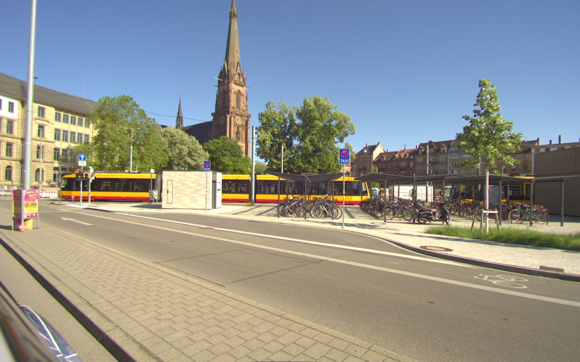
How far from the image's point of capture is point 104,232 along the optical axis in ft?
33.9

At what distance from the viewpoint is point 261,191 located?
3305 cm

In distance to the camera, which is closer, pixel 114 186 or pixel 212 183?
pixel 212 183

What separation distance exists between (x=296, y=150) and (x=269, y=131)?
8.74m

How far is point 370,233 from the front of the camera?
10.7 meters

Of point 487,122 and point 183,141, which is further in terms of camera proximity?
point 183,141

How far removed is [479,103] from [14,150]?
265 feet

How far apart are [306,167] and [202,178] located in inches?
1467

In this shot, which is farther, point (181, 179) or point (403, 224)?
point (181, 179)

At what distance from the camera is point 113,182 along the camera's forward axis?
3507 centimetres

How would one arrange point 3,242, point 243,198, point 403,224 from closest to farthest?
point 3,242 < point 403,224 < point 243,198

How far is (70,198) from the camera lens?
35.9 meters

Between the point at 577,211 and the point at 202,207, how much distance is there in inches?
1006

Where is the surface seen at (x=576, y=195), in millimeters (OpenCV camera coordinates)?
(19416, 996, 20086)

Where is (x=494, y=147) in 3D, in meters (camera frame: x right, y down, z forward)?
(7.26, -1.11, 10.45)

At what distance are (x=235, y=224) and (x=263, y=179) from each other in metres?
19.8

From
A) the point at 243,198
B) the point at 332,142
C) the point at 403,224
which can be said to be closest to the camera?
the point at 403,224

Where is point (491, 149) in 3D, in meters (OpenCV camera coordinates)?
(7.12, -1.02, 10.42)

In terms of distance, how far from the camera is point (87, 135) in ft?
249

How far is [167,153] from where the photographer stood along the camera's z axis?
66.5 meters

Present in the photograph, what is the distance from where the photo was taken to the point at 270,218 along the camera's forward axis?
1666cm

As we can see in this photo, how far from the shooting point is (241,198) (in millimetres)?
33524

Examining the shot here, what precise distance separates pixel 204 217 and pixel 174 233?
626 centimetres
